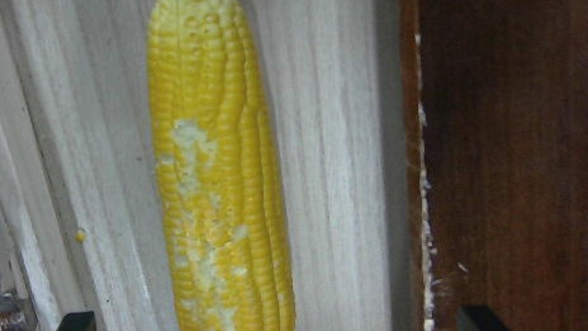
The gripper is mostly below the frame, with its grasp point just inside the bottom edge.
<question>Work out how the tool tip must move in its own frame to touch the corn at (213, 140). Give it in cm.</question>
<answer>Left by 2 cm, up by 4 cm and forward by 8 cm</answer>
